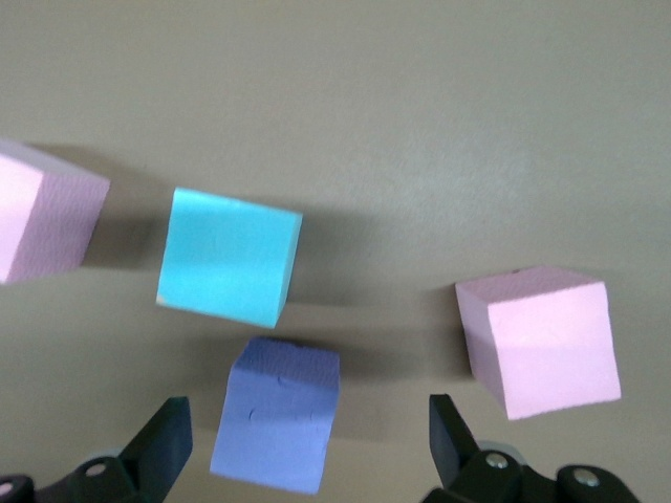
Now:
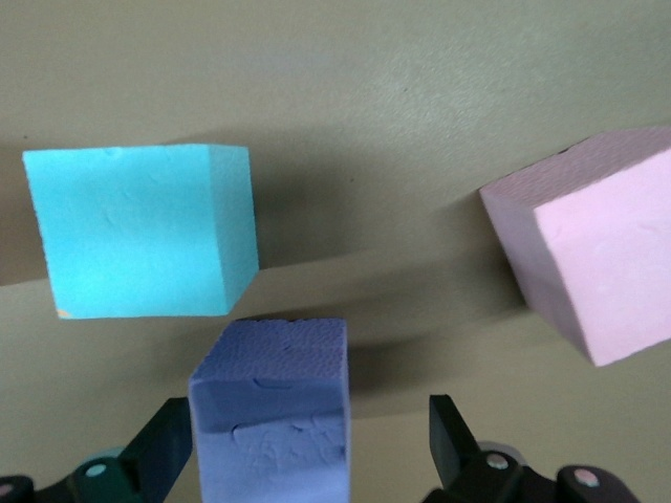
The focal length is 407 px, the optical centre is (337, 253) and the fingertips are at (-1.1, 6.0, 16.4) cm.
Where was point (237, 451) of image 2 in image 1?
[249, 428]
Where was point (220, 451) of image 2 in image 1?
[237, 425]
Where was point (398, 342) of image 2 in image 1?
[373, 382]
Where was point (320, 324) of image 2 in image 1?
[320, 353]
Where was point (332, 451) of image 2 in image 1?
[318, 445]
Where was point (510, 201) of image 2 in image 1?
[474, 296]
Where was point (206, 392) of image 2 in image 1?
[241, 379]
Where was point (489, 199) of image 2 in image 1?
[460, 292]
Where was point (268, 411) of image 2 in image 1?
[280, 403]
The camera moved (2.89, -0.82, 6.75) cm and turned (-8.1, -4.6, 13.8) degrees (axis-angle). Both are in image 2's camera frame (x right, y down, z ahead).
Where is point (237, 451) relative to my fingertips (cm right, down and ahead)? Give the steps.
In image 1: (249, 428)
Lens distortion: small
Corrected for the turn = (249, 428) rotated by (8.1, 4.6, -13.8) degrees = (321, 373)
Parallax in x = 321 − 237 = 84 px
Pixels from centre = 321 − 337 = -16 px
Depth = (focal length × move right − pixels from centre × move ahead) ÷ parallax = (407 × 2.89 − (-16) × 6.75) ÷ 84 = (1176.23 − (-108)) ÷ 84 = 1284.23 ÷ 84 = 15.3 cm
Right of the camera = (x − centre x) × depth ÷ focal length = (237 − 337) × 15.3 ÷ 407 = -3.8 cm
Down from the camera = (y − centre y) × depth ÷ focal length = (451 − 253) × 15.3 ÷ 407 = 7.4 cm
Offset = (right, down, depth) − fingertips = (-3.8, 7.4, 15.3) − (-1.1, 6.0, 16.4) = (-2.7, 1.4, -1.1) cm
Between the fingers? maybe
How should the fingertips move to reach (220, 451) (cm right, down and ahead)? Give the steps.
In image 1: (237, 425)
Lens distortion: small
Corrected for the turn = (237, 425) rotated by (8.1, 4.6, -13.8) degrees = (309, 373)
Parallax in x = 309 − 220 = 89 px
Pixels from centre = 309 − 337 = -28 px
Depth = (focal length × move right − pixels from centre × move ahead) ÷ parallax = (407 × 2.89 − (-28) × 6.75) ÷ 89 = (1176.23 − (-189)) ÷ 89 = 1365.23 ÷ 89 = 15.3 cm
Right of the camera = (x − centre x) × depth ÷ focal length = (220 − 337) × 15.3 ÷ 407 = -4.4 cm
Down from the camera = (y − centre y) × depth ÷ focal length = (451 − 253) × 15.3 ÷ 407 = 7.4 cm
Offset = (right, down, depth) − fingertips = (-4.4, 7.4, 15.3) − (-1.1, 6.0, 16.4) = (-3.3, 1.4, -1.1) cm
Between the fingers? maybe
